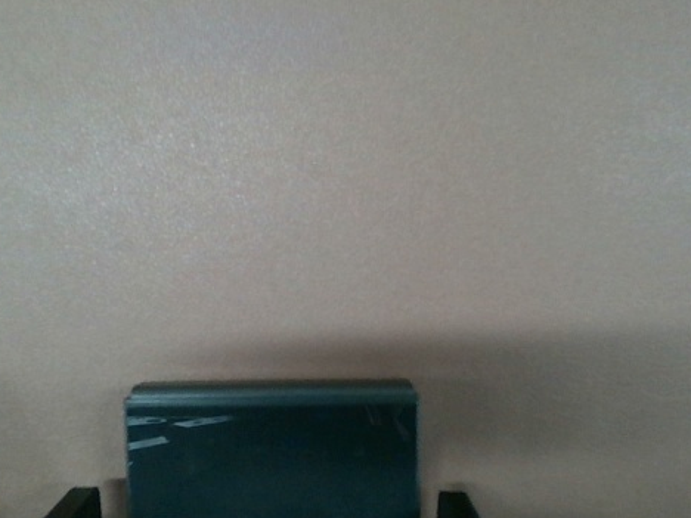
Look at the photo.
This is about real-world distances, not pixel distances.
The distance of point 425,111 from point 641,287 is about 2.9 inches.
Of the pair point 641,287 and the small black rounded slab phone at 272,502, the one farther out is point 641,287.
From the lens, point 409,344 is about 6.0 inches away.
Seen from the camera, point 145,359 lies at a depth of 5.9 inches.
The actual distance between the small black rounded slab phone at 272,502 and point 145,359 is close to 2.0 inches.
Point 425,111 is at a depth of 6.1 inches.
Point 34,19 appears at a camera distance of 6.0 inches.
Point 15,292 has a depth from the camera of 5.9 inches.
